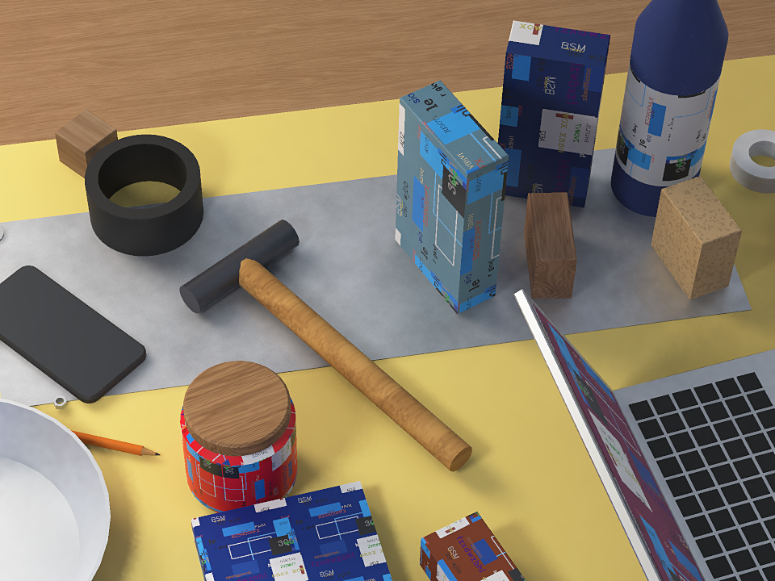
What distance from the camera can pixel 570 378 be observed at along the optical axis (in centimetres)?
137.3

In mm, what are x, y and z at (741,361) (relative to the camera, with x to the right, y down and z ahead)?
(290, 58, 1570)

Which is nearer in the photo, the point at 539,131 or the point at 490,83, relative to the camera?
the point at 539,131

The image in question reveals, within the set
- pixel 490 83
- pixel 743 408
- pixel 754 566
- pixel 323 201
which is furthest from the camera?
pixel 490 83

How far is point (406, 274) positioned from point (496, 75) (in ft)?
4.316

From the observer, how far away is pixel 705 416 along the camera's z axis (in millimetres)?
1534

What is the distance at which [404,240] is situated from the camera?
164.3 centimetres

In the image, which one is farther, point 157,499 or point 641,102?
point 641,102

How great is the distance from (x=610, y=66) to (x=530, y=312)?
5.209ft

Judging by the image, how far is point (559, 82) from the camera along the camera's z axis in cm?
157.8

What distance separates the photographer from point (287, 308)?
1580 millimetres

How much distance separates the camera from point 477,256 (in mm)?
1564

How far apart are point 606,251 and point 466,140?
0.221m

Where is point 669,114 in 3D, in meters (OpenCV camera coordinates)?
(0.233, -0.145, 1.585)

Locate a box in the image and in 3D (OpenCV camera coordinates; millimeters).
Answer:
[695, 237], at (253, -43, 1575)

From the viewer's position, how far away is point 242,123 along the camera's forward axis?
1.748 metres

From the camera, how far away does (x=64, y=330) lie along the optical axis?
1.582 metres

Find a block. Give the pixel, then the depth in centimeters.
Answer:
(550, 245), 159.1 centimeters

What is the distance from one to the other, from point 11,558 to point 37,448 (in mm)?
91
